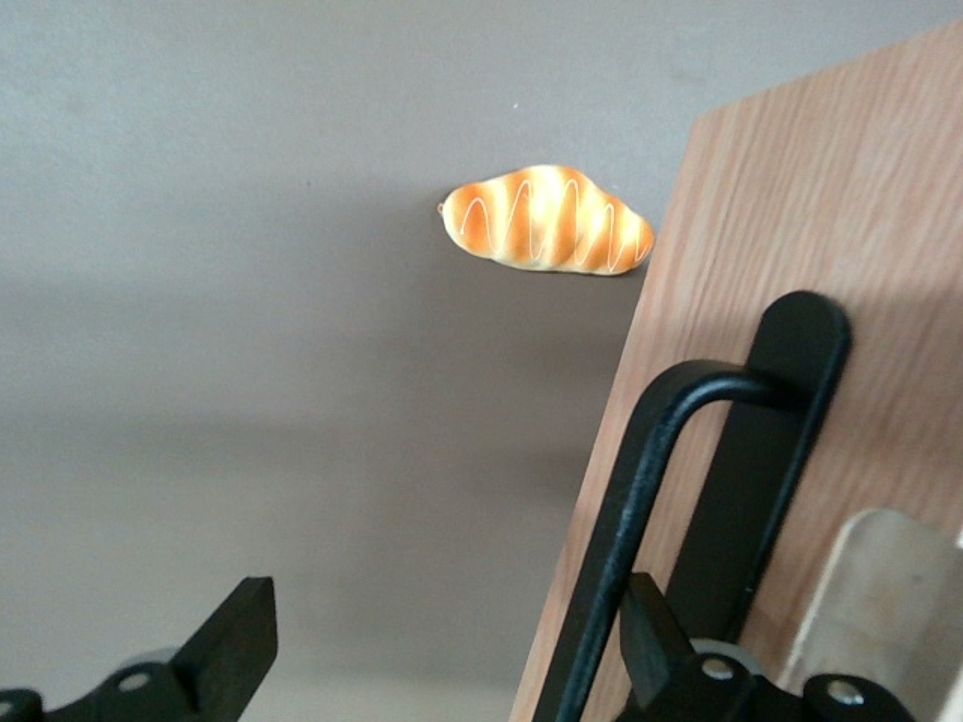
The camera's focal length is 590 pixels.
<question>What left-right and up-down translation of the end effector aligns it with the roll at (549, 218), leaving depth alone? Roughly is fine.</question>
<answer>Right 50 millimetres; up 109 millimetres</answer>
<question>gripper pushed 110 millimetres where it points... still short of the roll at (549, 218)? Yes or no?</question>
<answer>Yes</answer>
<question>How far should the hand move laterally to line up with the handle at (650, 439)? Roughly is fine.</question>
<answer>Right 49 millimetres</answer>
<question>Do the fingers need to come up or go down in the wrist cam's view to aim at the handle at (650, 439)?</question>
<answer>Up</answer>
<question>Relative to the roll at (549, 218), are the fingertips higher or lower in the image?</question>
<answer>Lower</answer>
